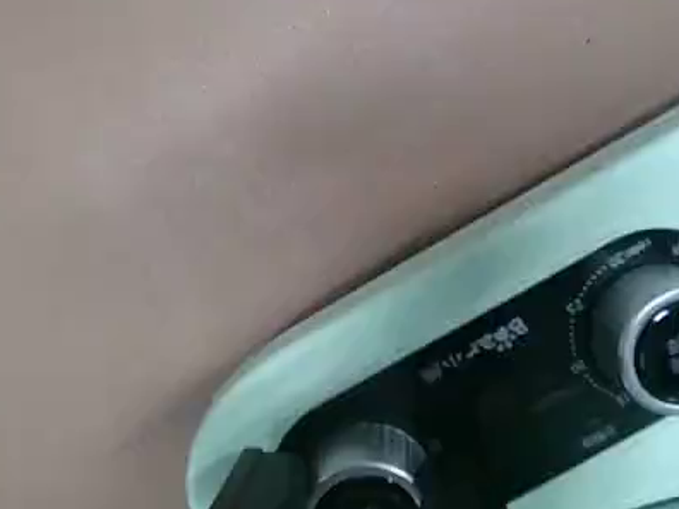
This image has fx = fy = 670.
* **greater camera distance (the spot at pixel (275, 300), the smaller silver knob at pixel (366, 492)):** the spot at pixel (275, 300)
